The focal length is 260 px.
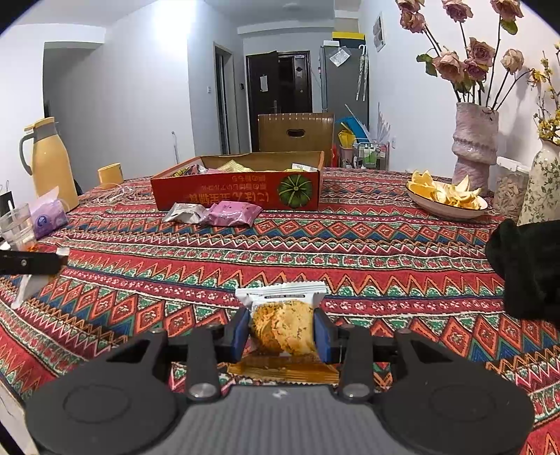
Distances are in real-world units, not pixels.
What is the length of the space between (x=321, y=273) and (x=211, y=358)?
8.57 inches

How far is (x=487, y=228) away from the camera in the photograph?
14.19 inches

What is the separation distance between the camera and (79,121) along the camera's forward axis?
2600 mm

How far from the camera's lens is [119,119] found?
2.572 metres

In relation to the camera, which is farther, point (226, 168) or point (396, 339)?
point (226, 168)

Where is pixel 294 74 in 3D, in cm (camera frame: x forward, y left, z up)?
(387.7, -23.2, 321.4)

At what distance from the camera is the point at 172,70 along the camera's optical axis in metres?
2.230

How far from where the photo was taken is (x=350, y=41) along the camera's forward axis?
89.12 inches

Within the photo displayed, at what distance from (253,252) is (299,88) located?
4.735 meters

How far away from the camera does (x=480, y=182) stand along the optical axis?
1.657 ft

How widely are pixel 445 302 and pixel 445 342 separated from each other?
0.175 feet

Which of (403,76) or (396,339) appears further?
(403,76)

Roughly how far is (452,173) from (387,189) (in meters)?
0.574

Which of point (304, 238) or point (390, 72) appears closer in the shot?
point (304, 238)

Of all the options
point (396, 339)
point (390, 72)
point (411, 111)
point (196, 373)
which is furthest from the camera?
point (390, 72)

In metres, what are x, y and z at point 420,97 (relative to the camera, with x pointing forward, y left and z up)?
(1.083, -0.755, 0.849)

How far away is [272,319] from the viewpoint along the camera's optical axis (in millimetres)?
130

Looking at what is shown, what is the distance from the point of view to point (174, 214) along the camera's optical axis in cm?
42.3

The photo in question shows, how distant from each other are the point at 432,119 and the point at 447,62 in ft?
2.649

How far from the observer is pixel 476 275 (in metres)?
0.253

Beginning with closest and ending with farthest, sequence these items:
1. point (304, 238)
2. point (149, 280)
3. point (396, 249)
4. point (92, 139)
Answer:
point (149, 280) → point (396, 249) → point (304, 238) → point (92, 139)

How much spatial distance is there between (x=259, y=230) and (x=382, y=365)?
0.261 meters

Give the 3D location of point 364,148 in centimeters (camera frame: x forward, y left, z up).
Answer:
(183.6, -64.6, 80.9)
